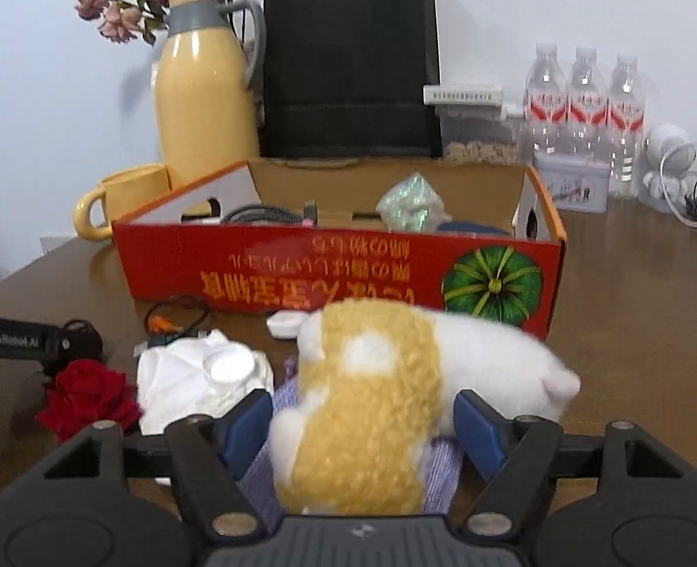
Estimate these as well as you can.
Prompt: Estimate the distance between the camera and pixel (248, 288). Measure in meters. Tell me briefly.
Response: Maybe 0.29 m.

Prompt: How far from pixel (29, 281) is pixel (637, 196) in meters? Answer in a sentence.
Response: That's roughly 0.85 m.

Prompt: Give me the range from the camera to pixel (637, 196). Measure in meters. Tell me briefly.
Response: Roughly 0.56 m from the viewpoint.

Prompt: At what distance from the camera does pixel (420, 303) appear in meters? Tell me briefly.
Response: Roughly 0.26 m from the viewpoint.

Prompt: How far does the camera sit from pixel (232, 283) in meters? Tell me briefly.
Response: Maybe 0.30 m.

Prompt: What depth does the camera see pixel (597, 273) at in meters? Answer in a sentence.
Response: The camera is 0.34 m from pixel (597, 273).

